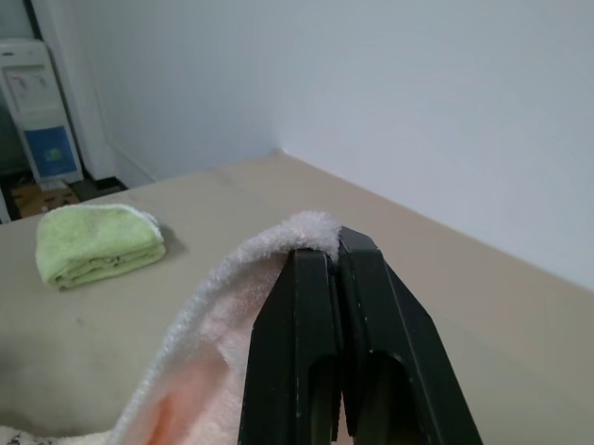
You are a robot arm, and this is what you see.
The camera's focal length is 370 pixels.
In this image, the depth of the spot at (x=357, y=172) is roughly 760 mm.
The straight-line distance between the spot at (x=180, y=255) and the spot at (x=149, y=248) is 49 mm.
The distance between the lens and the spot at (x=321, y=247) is 81 mm.
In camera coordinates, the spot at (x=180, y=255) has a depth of 556 mm.
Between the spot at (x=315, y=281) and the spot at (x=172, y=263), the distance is 504 mm.
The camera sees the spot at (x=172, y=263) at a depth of 538 mm.
